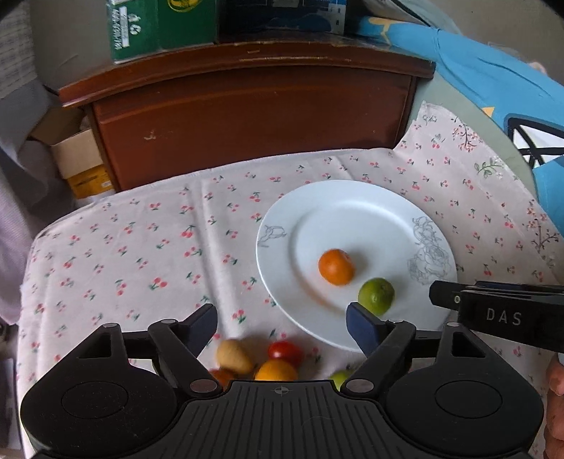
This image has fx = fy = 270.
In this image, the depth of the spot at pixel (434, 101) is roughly 321 mm.
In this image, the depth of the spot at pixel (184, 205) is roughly 296 mm.
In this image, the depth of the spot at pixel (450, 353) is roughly 65 mm.
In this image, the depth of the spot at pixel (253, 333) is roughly 198 mm.
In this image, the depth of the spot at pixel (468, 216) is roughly 299 mm.
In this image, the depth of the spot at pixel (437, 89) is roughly 309 mm.
